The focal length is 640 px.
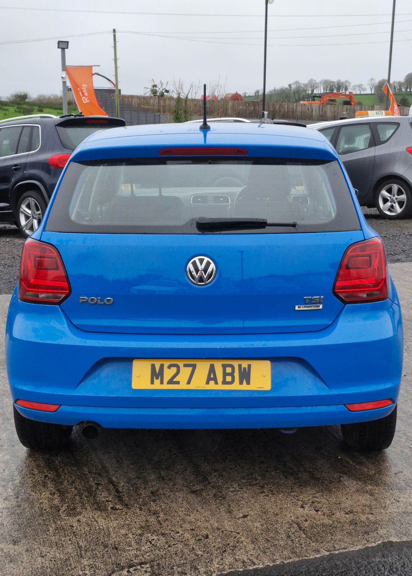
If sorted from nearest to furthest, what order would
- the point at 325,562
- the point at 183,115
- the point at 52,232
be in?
1. the point at 325,562
2. the point at 52,232
3. the point at 183,115

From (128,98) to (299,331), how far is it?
5320 cm

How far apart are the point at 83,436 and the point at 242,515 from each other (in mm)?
927

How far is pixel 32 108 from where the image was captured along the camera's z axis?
54.1 meters

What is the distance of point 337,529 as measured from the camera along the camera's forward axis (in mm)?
2535

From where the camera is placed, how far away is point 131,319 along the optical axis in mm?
2605

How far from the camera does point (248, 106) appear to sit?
5419 centimetres

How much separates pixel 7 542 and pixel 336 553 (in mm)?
1248

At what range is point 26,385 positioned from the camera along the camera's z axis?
2719 mm

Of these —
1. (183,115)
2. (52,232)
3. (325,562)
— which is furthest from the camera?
(183,115)

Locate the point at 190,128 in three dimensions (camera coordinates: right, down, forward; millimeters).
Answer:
(-78, -781, 3133)

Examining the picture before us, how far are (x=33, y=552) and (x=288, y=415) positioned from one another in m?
1.11

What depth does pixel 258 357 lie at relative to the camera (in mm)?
2562

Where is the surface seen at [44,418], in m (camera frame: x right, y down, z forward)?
(-0.69, 0.56, 2.74)

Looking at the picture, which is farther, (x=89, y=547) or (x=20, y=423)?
(x=20, y=423)

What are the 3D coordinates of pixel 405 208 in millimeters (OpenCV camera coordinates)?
(3579, -1423, 11492)

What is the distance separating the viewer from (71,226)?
272 centimetres

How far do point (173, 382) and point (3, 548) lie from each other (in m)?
0.89

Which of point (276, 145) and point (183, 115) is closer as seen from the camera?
point (276, 145)

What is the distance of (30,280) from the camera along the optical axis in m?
2.74

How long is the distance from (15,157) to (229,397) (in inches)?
349

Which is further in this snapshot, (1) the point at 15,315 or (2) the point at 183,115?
(2) the point at 183,115

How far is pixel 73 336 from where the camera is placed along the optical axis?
2.63 meters
